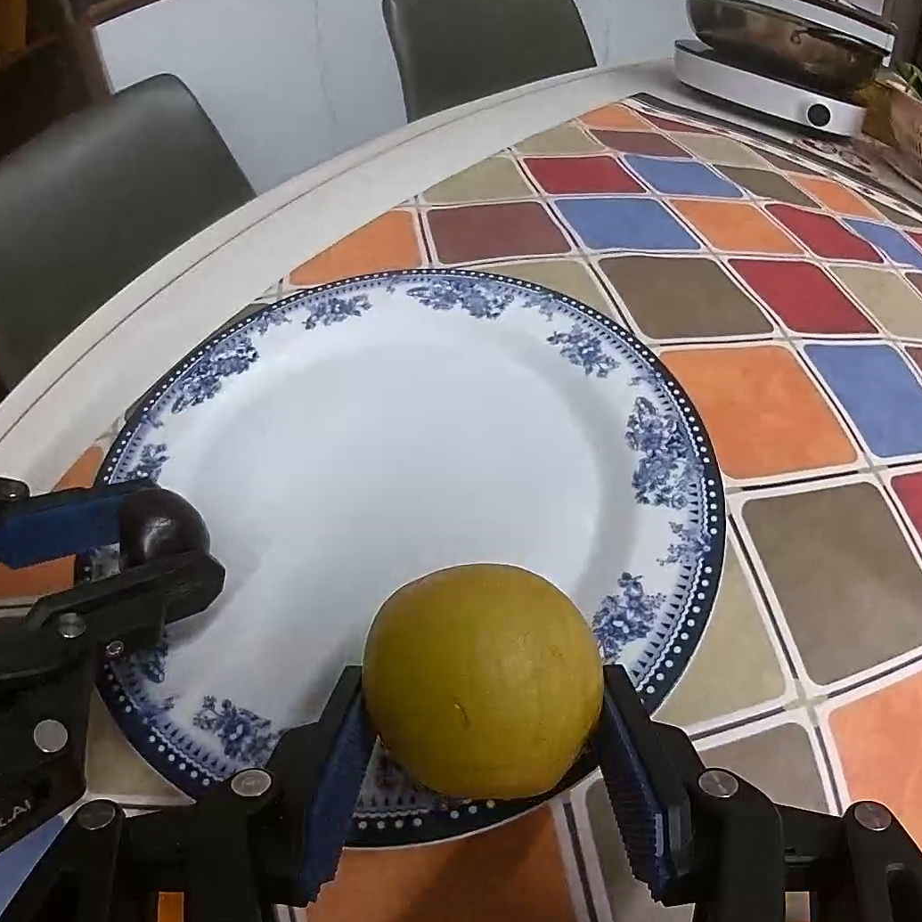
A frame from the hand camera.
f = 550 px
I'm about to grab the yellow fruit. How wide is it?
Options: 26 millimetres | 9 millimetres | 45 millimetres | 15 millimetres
45 millimetres
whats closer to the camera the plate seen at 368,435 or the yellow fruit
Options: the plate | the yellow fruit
the yellow fruit
